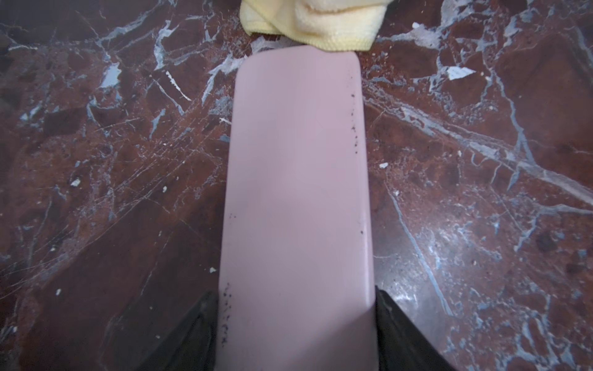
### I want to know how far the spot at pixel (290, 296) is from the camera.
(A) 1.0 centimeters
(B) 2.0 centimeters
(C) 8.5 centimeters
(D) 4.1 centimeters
C

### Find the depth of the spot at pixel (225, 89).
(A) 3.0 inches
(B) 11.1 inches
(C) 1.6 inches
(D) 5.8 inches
D

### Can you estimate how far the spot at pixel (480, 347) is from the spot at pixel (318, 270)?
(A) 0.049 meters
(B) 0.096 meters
B

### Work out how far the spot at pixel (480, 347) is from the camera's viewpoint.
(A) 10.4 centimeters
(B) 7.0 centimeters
A

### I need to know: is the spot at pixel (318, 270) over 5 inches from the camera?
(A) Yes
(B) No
B

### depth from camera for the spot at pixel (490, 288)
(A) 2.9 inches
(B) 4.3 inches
B

